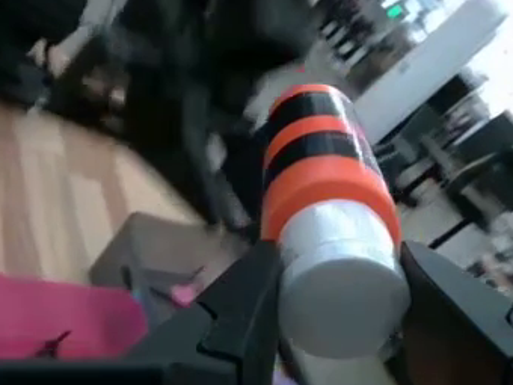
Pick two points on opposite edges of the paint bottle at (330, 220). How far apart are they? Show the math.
Actual span ≈ 3.1 cm
Opposite edges: (261, 235), (394, 207)
Span in the image = √((394 - 261)² + (235 - 207)²) = 136 px
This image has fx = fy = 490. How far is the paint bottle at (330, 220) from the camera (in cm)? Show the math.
Distance = focal length × actual span / span in the image = 490 × 3.1 / 136 = 11.2 cm
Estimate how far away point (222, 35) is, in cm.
31.1
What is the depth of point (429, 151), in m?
3.614
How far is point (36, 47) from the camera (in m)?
0.648
